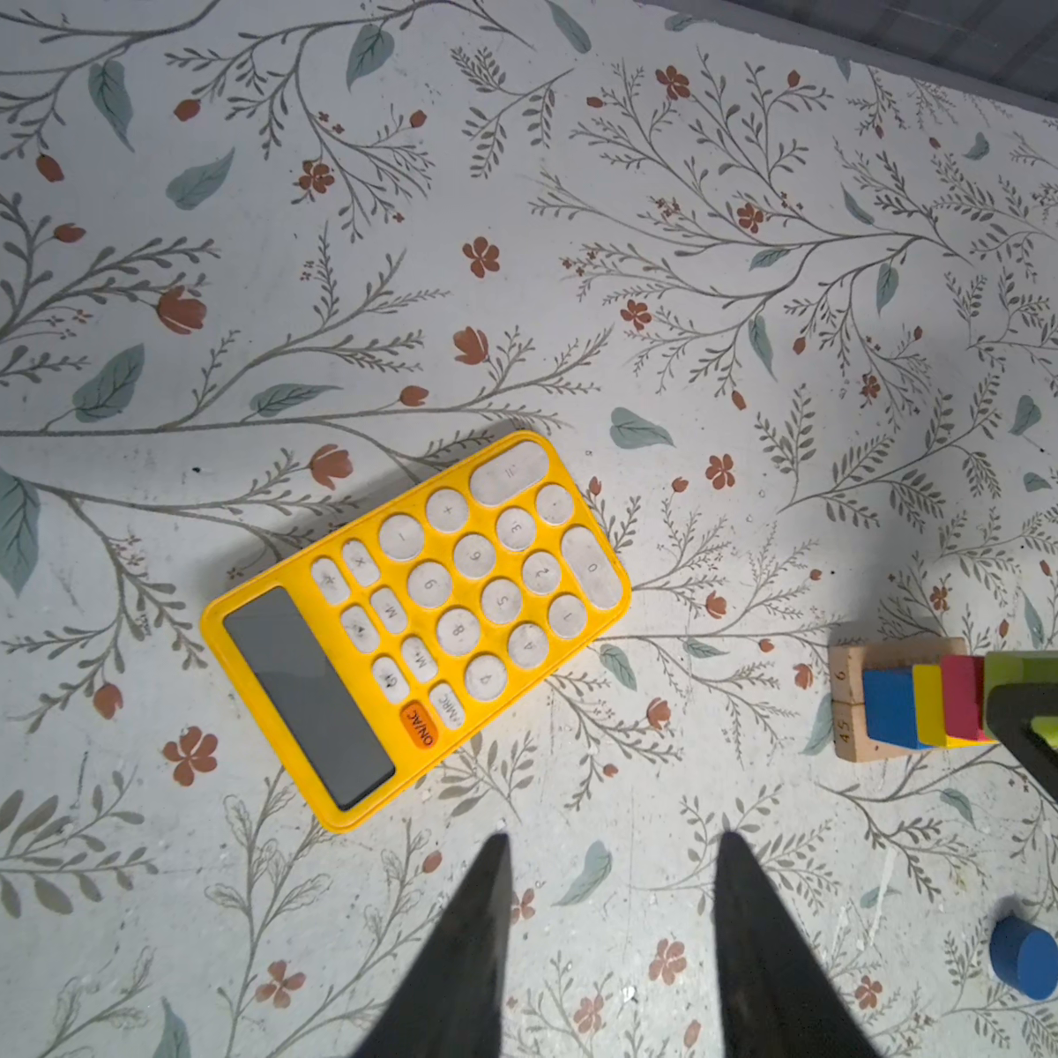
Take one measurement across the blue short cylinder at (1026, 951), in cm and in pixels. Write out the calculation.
True size ≈ 3.1 cm
Endpoints: (1007, 985), (1041, 928)
Size in the image = sqrt((1041 - 1007)^2 + (985 - 928)^2) = 66 px
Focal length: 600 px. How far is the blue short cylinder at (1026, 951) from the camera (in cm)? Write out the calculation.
Distance from the camera = focal length * true size / size in the image = 600 * 3.1 / 66 = 28.2 cm
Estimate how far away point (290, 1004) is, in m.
0.204
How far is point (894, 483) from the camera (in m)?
0.324
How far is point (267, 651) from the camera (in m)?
0.201
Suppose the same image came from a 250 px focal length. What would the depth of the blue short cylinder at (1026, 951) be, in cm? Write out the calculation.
Distance from the camera = focal length * true size / size in the image = 250 * 3.1 / 66 = 11.7 cm
